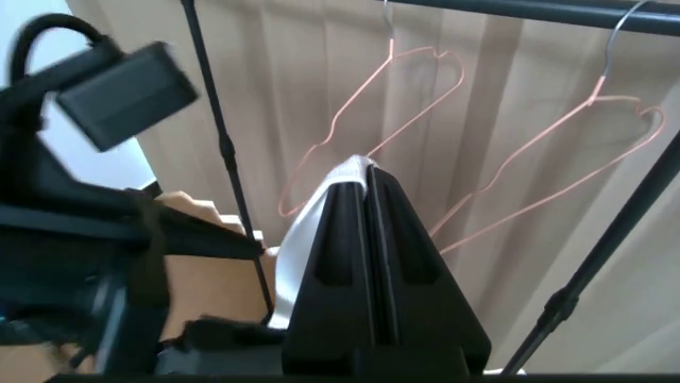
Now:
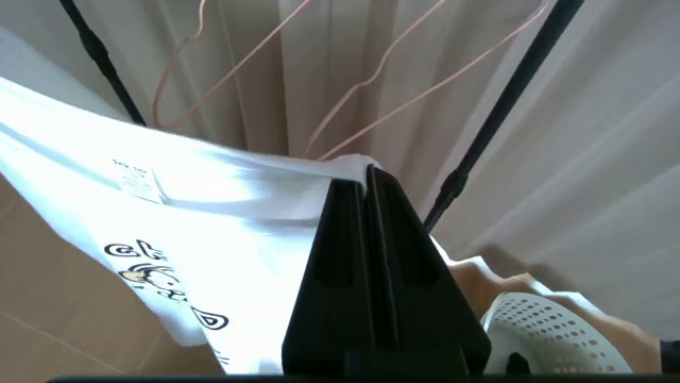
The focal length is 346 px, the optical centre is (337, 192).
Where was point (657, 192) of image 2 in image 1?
out of view
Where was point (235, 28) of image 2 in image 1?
[339, 140]
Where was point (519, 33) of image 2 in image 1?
[628, 155]
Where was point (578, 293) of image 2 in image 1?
out of view
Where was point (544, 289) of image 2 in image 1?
out of view
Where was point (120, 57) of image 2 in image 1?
[236, 158]
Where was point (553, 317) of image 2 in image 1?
out of view
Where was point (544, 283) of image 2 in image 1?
out of view
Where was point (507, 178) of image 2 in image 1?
[619, 310]
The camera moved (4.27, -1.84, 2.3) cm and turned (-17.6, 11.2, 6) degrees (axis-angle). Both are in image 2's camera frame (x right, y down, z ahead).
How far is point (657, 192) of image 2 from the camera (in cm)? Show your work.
In image 1: out of view, so can't triangulate
Depth by eye ≈ 71.6 cm
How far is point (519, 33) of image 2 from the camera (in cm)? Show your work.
In image 1: (628, 155)
Lens distortion: small
Corrected for the turn = (628, 155) rotated by (17.6, -11.2, -6) degrees = (537, 26)
Shift in x = 537 − 519 = 18 px
Pixels from centre = 537 − 337 = 200 px
Depth = (focal length × move right − pixels from centre × move ahead) / shift = (346 × 4.27 − 200 × 2.3) / 18 = (1477.42 − 460) / 18 = 1017.42 / 18 = 56.5 cm
